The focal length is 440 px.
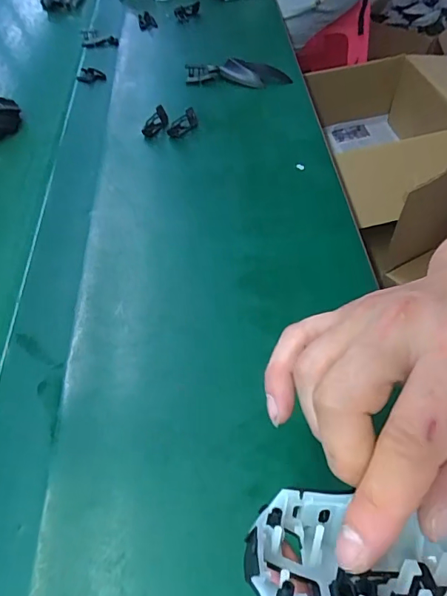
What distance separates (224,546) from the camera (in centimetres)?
25.6

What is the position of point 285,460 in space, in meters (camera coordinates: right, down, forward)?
(0.040, 0.105, 0.284)

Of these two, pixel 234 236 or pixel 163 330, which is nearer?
pixel 163 330

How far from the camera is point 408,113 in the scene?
127.3 cm

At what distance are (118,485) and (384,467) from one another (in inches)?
7.03

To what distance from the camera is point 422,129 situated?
4.312 ft

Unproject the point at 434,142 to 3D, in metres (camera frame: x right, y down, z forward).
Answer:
(0.451, -0.334, 0.942)

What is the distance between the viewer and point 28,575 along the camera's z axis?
24.7 cm

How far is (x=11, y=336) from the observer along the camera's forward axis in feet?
1.11

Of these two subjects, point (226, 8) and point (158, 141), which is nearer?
point (158, 141)

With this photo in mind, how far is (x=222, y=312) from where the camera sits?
0.36m

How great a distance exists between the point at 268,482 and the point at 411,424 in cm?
14.0

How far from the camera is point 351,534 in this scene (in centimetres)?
16.4

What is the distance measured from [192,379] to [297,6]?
111.2cm

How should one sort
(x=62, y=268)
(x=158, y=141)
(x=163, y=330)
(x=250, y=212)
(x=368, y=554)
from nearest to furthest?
(x=368, y=554) < (x=163, y=330) < (x=62, y=268) < (x=250, y=212) < (x=158, y=141)

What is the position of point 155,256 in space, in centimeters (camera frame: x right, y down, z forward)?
(-6.0, -3.7, 39.1)

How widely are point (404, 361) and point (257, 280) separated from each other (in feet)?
0.68

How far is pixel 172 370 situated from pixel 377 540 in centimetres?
19.6

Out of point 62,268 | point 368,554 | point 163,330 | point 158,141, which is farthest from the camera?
point 158,141

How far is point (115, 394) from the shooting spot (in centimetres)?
31.4

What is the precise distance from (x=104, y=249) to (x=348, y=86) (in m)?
1.02

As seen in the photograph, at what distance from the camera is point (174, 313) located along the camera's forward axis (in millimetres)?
356
